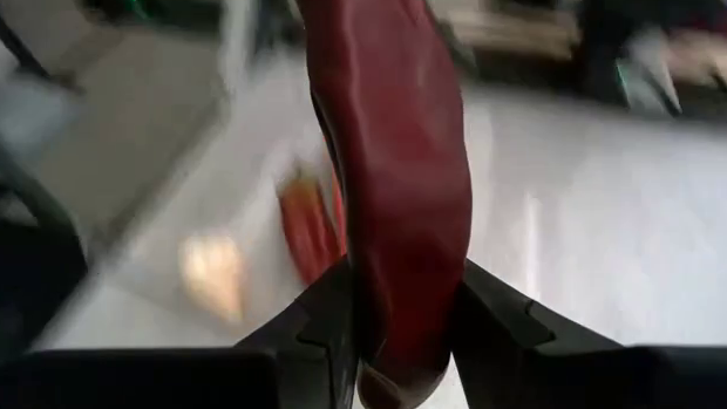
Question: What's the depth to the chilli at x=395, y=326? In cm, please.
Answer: 7.9 cm

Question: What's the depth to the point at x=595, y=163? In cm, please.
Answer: 33.7 cm

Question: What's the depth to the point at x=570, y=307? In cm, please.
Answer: 26.3 cm

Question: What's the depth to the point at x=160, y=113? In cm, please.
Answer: 130.0 cm

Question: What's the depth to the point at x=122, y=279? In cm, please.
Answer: 27.1 cm

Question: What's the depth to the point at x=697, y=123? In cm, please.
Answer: 36.7 cm

